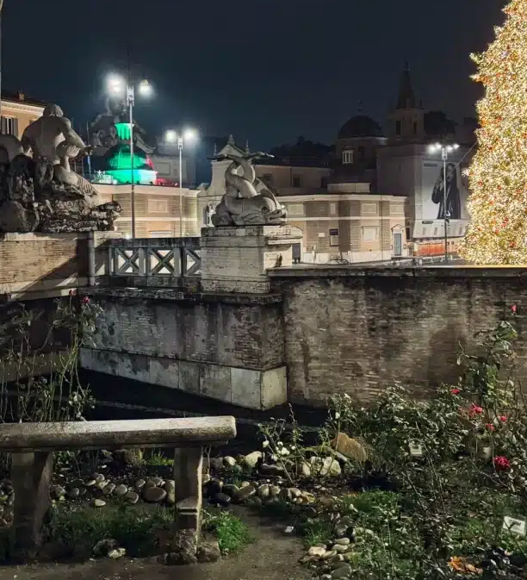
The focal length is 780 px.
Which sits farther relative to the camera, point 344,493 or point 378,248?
point 378,248

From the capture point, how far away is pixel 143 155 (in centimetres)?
4628

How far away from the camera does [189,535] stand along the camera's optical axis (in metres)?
6.63

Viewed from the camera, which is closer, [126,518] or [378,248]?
[126,518]

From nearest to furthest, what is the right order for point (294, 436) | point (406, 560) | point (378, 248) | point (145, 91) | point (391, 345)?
point (406, 560) → point (294, 436) → point (391, 345) → point (145, 91) → point (378, 248)

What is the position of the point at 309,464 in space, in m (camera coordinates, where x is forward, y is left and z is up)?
(9.21, -0.55, -2.06)

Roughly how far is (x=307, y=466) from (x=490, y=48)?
896 centimetres

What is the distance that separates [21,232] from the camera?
1492cm

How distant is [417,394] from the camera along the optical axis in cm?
1195

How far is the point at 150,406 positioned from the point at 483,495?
24.8ft

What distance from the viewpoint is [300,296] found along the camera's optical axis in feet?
42.3

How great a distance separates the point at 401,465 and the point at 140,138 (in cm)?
4090

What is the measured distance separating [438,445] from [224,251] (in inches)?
234

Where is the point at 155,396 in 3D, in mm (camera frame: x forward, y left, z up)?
(14260, 1981, -1958)

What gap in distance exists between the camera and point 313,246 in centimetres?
4384

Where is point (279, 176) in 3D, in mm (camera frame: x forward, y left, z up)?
(51404, -1035, 7401)

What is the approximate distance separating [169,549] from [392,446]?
3324 mm

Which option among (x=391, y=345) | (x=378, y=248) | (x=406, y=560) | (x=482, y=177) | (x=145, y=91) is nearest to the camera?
(x=406, y=560)

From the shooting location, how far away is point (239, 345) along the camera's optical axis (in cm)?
1324

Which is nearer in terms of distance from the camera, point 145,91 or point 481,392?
point 481,392

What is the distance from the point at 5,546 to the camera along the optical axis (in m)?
6.57

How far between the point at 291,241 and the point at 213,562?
7.57 meters

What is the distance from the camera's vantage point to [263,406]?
12950 mm
